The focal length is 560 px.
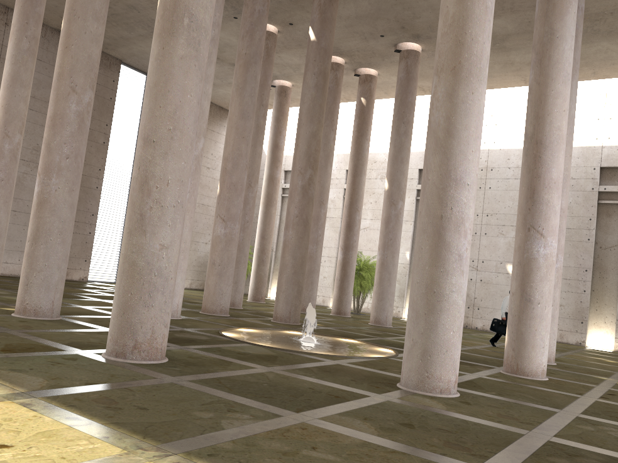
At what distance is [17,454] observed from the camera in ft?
12.1

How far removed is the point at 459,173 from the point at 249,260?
1005 inches

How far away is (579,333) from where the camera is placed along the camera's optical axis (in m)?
22.4

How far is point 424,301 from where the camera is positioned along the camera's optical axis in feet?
25.6

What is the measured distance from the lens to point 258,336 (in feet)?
39.8

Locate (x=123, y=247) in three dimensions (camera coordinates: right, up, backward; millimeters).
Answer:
(-2530, -215, -7619)

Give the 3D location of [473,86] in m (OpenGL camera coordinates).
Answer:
(2.35, 2.08, -7.98)

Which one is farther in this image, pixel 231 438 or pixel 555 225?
pixel 555 225

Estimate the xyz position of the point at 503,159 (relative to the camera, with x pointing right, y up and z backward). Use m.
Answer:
(8.79, 3.26, -25.10)

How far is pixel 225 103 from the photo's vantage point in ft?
103

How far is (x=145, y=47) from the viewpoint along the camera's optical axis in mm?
24390

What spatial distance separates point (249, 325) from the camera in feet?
46.7

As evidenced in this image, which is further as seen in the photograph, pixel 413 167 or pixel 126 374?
pixel 413 167

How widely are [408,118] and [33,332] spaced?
1534 cm

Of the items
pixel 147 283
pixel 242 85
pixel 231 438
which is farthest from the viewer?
pixel 242 85

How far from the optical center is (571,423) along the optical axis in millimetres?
6875

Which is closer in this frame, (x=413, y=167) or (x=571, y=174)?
(x=571, y=174)

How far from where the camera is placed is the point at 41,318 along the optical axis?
10.5m

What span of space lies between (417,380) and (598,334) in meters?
17.8

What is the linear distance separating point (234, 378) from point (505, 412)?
3.46m

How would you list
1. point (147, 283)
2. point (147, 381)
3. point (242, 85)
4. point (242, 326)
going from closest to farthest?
point (147, 381) → point (147, 283) → point (242, 326) → point (242, 85)

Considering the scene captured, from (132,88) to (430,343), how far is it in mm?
23763

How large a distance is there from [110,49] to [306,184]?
1415 centimetres
